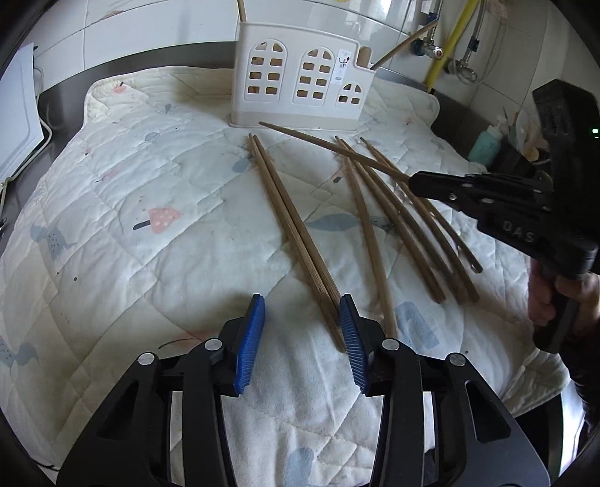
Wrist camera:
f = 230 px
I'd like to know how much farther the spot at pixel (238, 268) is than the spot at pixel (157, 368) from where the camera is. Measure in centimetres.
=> 7.9 centimetres.
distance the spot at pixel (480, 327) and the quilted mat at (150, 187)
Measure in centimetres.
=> 30.4 centimetres.
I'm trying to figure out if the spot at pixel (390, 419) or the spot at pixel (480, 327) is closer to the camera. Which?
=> The spot at pixel (390, 419).
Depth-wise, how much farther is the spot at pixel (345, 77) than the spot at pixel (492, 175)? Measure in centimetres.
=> 10.5 centimetres.
